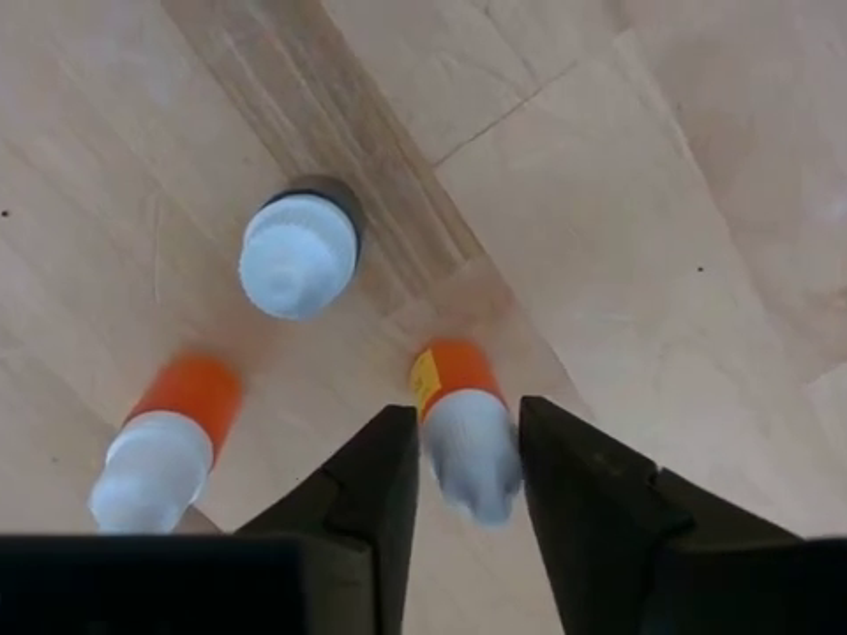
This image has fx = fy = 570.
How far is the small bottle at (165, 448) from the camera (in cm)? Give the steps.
Physical size ≈ 1.6 cm
Edges: (123, 427), (209, 470)
Size in pixels = √((209 − 123)² + (470 − 427)²) = 96 px
Distance = focal length × physical size ÷ size in pixels = 570 × 1.6 ÷ 96 = 9.5 cm
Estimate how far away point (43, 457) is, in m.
0.13
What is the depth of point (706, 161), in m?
0.12
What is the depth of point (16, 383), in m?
0.12
